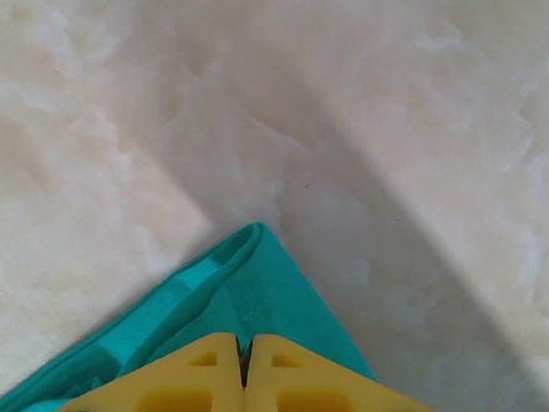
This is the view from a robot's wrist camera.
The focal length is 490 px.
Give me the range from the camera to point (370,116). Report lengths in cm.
It's roughly 16.7cm from the lens.
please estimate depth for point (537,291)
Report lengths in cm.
About 19.2cm from the camera.
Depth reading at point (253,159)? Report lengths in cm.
Estimated at 16.1cm.
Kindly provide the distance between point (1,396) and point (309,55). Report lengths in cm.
The distance is about 15.0cm.
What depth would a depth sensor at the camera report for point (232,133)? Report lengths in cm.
Roughly 15.8cm from the viewpoint.
